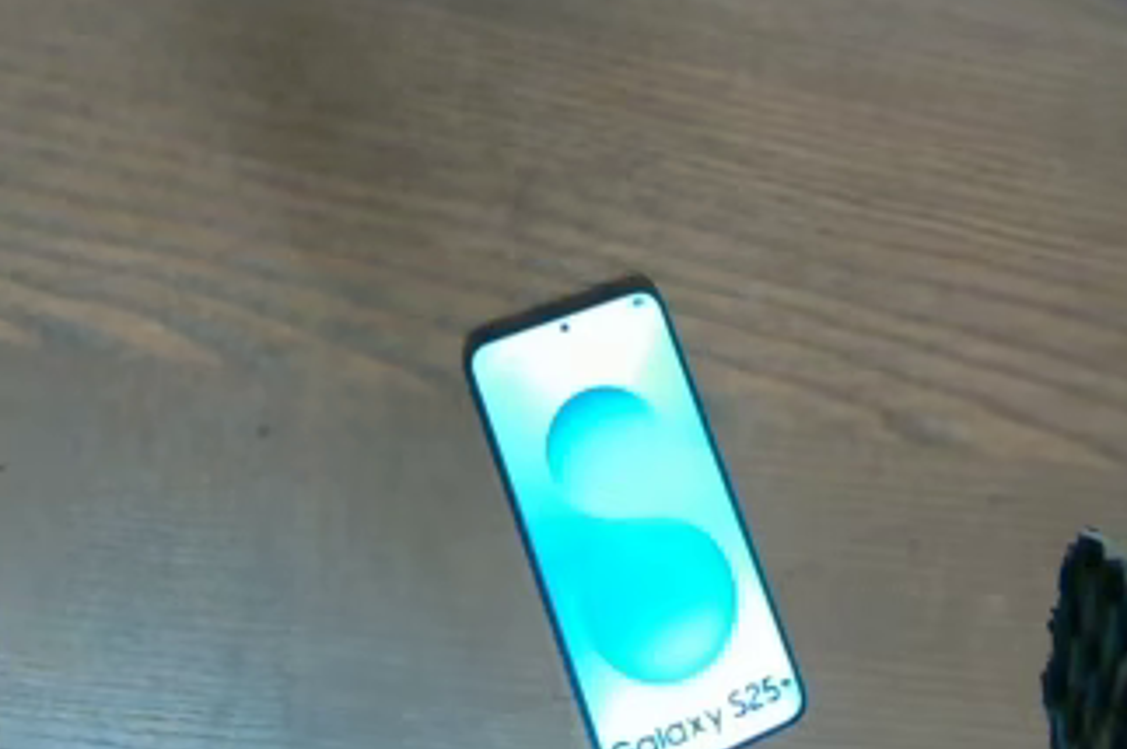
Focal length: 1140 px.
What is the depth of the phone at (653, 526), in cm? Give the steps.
Real size ≈ 7.5 cm
Edge pixels: (532, 568), (734, 499)
Size in the image = sqrt((734 - 532)^2 + (568 - 499)^2) = 213 px
Depth = focal length * real size / size in the image = 1140 * 7.5 / 213 = 40.1 cm
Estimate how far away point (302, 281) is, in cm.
39.6
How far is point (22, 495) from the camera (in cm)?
36.1
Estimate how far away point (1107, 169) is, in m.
0.477
